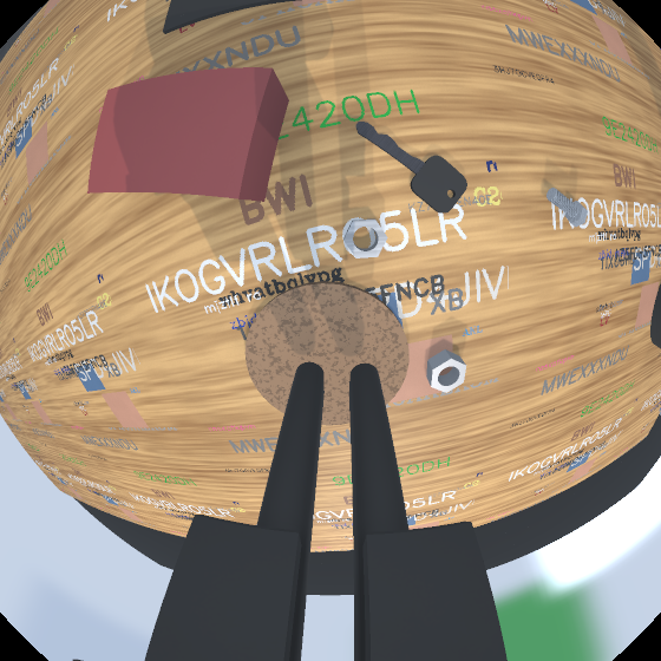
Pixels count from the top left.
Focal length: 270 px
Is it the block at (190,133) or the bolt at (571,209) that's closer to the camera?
the block
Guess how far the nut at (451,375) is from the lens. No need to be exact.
0.14 m
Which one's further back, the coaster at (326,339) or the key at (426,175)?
the coaster
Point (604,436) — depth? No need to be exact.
0.18 m
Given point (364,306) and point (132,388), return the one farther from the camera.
point (132,388)
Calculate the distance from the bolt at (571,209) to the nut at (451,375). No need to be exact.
0.12 m
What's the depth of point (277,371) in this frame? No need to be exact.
0.14 m
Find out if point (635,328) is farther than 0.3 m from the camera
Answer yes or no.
no
